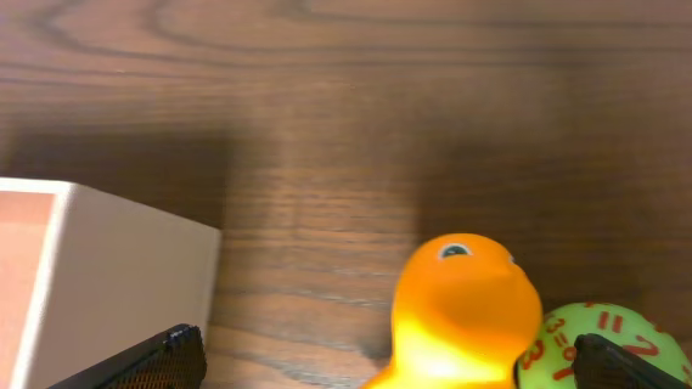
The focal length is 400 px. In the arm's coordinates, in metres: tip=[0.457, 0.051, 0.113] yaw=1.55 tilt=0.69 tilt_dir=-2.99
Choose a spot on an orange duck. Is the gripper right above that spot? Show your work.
Orange duck: at (456, 328)
Spot straight below the gripper: (409, 345)
Gap right in the image ≈ 0.019 m
Gap up in the image ≈ 0.006 m
Image right, in the arm's axes = (cos(yaw), sin(yaw)) = (cos(1.55), sin(1.55)) = (0.021, 1.000)
Image up, in the arm's axes = (-sin(yaw), cos(yaw)) = (-1.000, 0.021)
Move = gap right × image right + gap up × image up = 0.019 × (0.021, 1.000) + 0.006 × (-1.000, 0.021) = (-0.006, 0.019) m
Target = tip + move = (0.457, 0.051) + (-0.006, 0.019) = (0.451, 0.070) m
Distance to move = √((-0.006)² + 0.019²) = 0.01992 m
Lined up (within 0.02 m)? 0.01992 < 0.02, so yes
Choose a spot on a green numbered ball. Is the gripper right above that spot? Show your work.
Green numbered ball: at (592, 319)
Spot straight below the gripper: (409, 345)
Gap right in the image ≈ 0.072 m
Gap up in the image ≈ 0.010 m
Image right, in the arm's axes = (cos(yaw), sin(yaw)) = (cos(1.55), sin(1.55)) = (0.021, 1.000)
Image up, in the arm's axes = (-sin(yaw), cos(yaw)) = (-1.000, 0.021)
Move = gap right × image right + gap up × image up = 0.072 × (0.021, 1.000) + 0.010 × (-1.000, 0.021) = (-0.008, 0.072) m
Target = tip + move = (0.457, 0.051) + (-0.008, 0.072) = (0.449, 0.123) m
Distance to move = √((-0.008)² + 0.072²) = 0.072 m
Lined up (within 0.02 m)? 0.072 ≥ 0.02, so no
